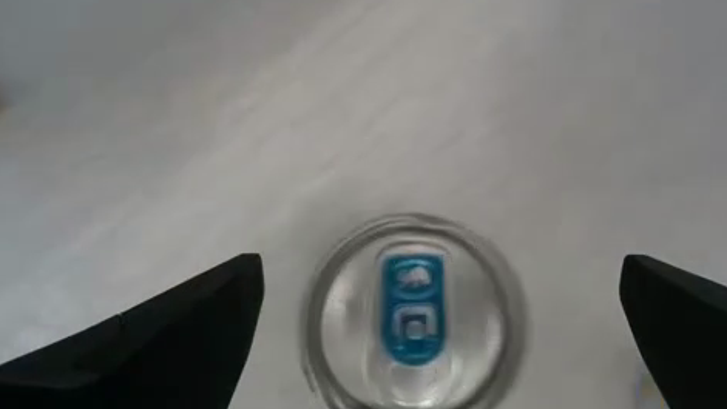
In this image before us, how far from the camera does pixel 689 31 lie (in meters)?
0.262

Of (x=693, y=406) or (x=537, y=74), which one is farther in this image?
(x=537, y=74)

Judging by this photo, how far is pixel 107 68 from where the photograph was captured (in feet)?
0.788

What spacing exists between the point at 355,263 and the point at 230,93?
0.102 metres

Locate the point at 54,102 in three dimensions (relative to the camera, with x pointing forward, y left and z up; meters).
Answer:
(0.238, 0.143, 0.048)

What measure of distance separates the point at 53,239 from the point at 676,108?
322 mm

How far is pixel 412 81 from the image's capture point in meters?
0.251

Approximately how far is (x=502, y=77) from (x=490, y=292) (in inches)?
4.36

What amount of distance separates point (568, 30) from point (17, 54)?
0.272 m

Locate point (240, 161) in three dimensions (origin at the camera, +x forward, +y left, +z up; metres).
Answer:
(0.244, 0.059, 0.021)

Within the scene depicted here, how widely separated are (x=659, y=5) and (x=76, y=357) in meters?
0.308

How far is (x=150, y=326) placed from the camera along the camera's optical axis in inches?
2.93

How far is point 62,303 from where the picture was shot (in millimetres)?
237

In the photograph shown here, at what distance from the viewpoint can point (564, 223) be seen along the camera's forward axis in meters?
0.256

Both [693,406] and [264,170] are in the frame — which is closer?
[693,406]

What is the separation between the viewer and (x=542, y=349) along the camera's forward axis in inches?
9.99

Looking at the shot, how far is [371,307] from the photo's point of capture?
9.75 inches

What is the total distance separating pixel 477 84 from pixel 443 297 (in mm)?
110

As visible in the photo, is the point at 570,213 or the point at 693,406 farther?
the point at 570,213

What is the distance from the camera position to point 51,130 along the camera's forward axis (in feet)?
0.781

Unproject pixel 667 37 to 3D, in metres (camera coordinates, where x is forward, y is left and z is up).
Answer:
(0.261, -0.168, 0.092)
